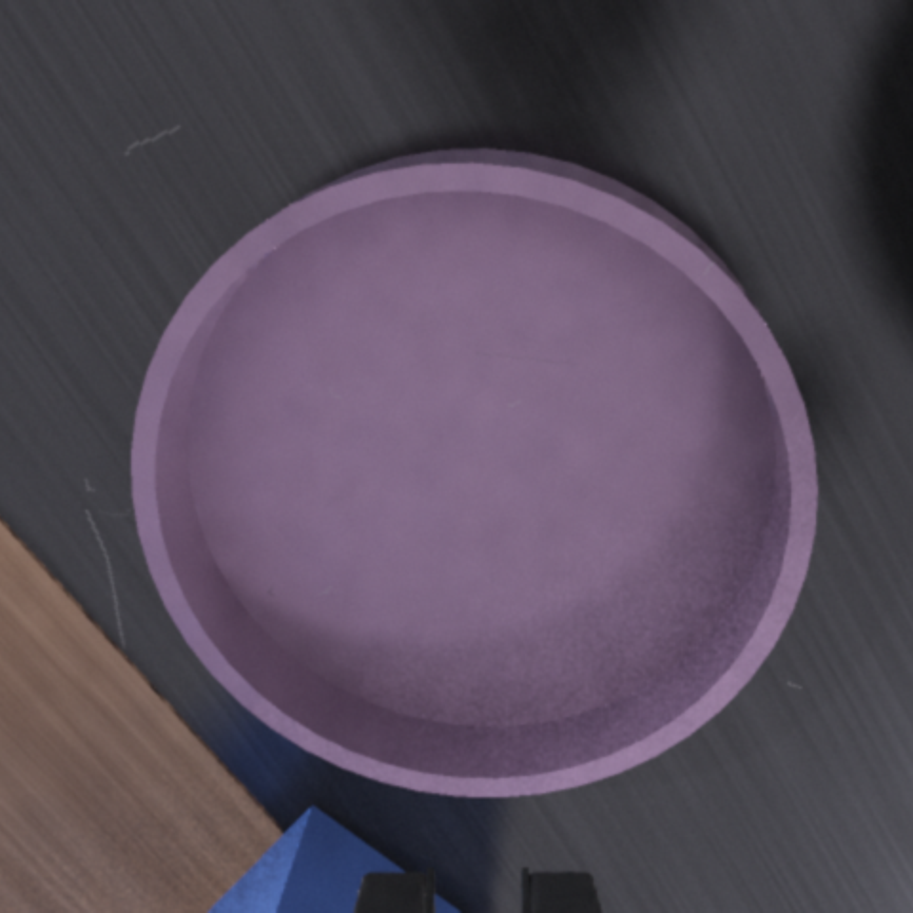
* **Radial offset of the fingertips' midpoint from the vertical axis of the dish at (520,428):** 2 centimetres
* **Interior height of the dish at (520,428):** 1 centimetre
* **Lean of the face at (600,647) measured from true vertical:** 90°
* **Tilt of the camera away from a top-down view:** 22°
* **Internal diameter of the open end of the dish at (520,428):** 8 centimetres
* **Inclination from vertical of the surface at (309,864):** 0°
